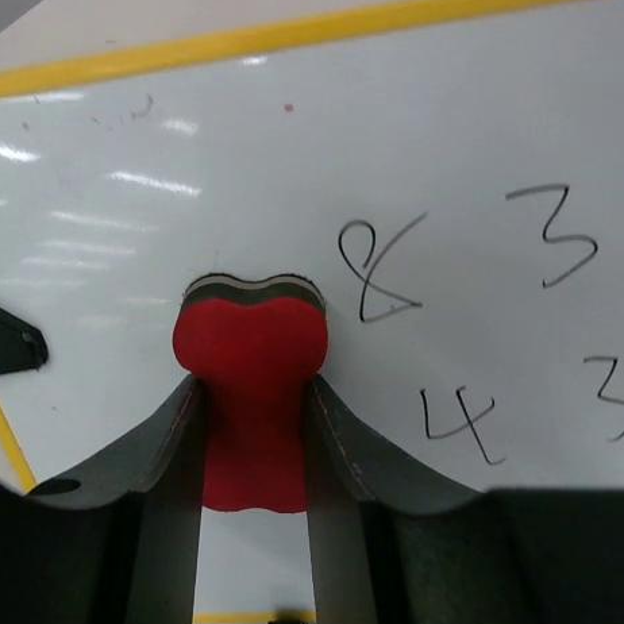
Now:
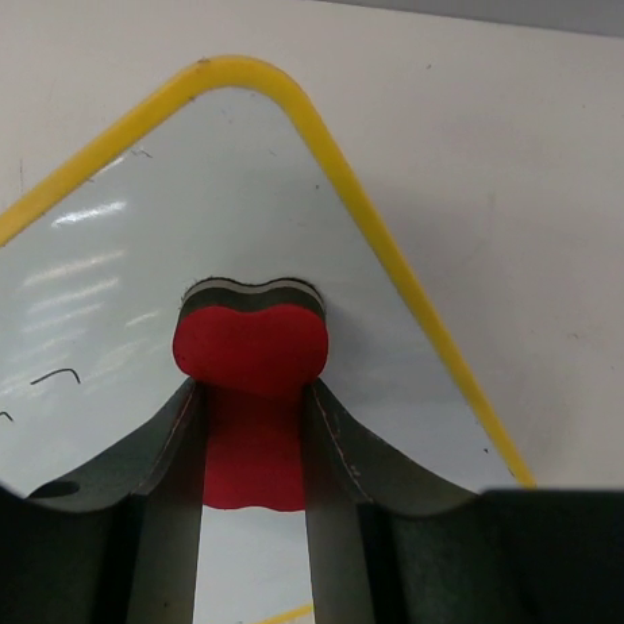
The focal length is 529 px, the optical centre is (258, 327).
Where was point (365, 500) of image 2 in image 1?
on the gripper
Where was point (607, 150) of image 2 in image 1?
out of view
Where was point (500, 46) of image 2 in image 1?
out of view
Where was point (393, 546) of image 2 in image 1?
on the gripper
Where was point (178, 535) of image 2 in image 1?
on the gripper
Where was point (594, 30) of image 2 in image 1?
out of view
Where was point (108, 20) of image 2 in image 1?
out of view
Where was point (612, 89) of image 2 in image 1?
out of view
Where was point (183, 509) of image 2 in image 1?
on the gripper
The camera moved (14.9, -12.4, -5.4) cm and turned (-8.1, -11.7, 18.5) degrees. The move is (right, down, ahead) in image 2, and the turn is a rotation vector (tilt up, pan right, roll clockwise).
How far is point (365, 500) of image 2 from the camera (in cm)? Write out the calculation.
Same point in image 1: it moves with the camera, so can't triangulate
Depth ≈ 6.6 cm
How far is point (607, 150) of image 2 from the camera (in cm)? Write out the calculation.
Same point in image 1: out of view, so can't triangulate
Depth ≈ 24.6 cm
